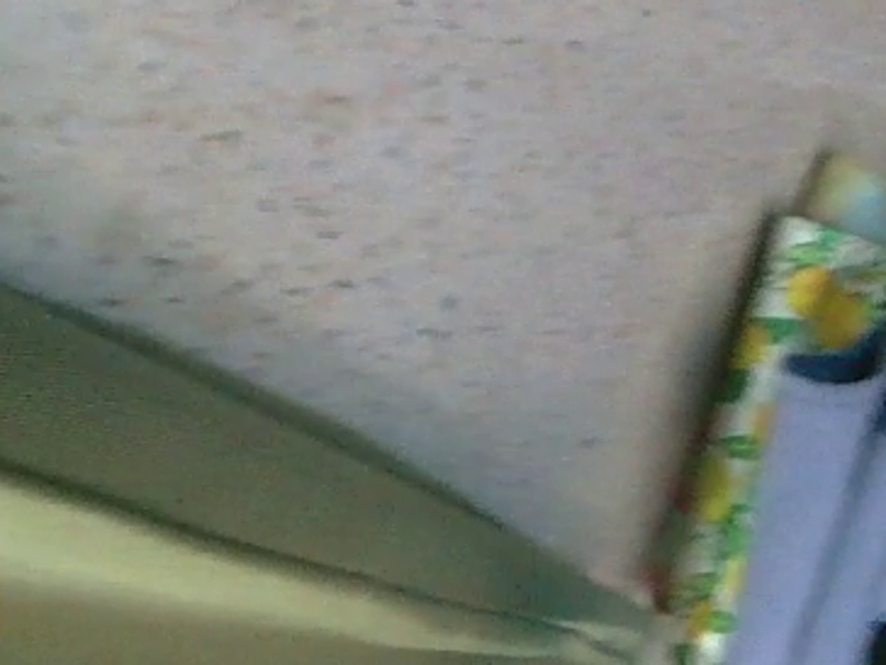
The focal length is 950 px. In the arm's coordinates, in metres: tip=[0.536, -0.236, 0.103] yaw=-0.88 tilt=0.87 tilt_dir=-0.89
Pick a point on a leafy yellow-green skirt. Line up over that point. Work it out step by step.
Leafy yellow-green skirt: at (758, 425)
Spot straight below the gripper: (28, 292)
Gap right in the image ~ 0.232 m
Gap up in the image ~ -0.151 m
Image right, in the arm's axes = (cos(yaw), sin(yaw)) = (cos(-0.88), sin(-0.88)) = (0.637, -0.771)
Image up, in the arm's axes = (-sin(yaw), cos(yaw)) = (0.771, 0.637)
Move = gap right * image right + gap up * image up = 0.232 * (0.637, -0.771) + (-0.151) * (0.771, 0.637) = (0.031, -0.275) m
Goal = tip + move = (0.536, -0.236) + (0.031, -0.275) = (0.567, -0.511) m
Distance to move = sqrt(0.031**2 + (-0.275)**2) = 0.277 m
Lined up already (within 0.02 m)? 0.277 >= 0.02, so no
